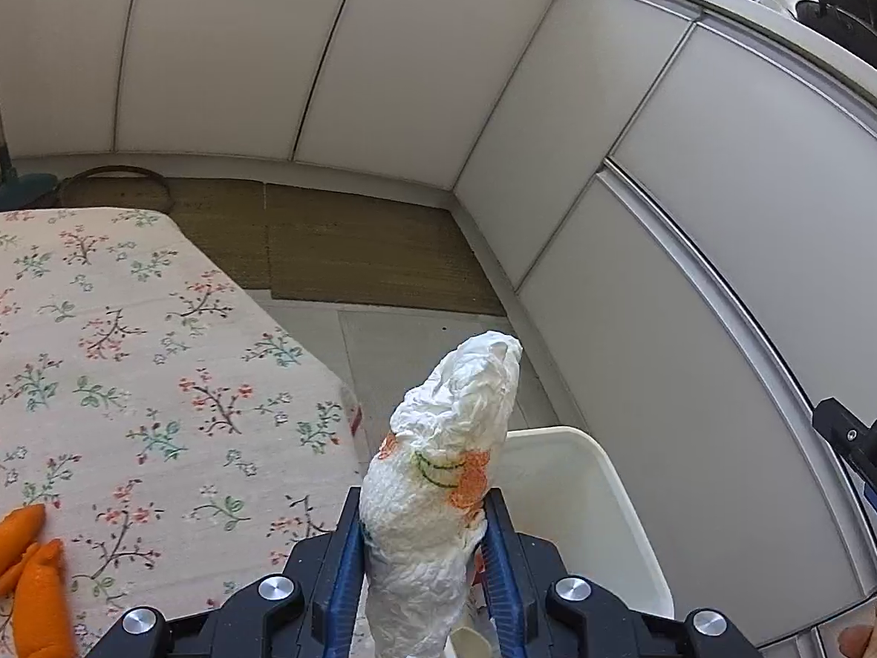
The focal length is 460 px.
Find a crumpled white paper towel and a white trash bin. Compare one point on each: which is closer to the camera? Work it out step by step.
Crumpled white paper towel: at (439, 492), depth ~ 10.2 cm
White trash bin: at (605, 498), depth ~ 41.0 cm
Depths: 10.2 < 41.0
Closer: crumpled white paper towel
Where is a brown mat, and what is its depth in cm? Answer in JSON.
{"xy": [353, 248], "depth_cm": 91.6}
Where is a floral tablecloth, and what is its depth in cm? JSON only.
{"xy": [57, 388], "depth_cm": 24.9}
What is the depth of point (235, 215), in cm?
84.4
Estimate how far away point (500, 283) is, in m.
0.983
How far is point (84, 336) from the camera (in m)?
0.279
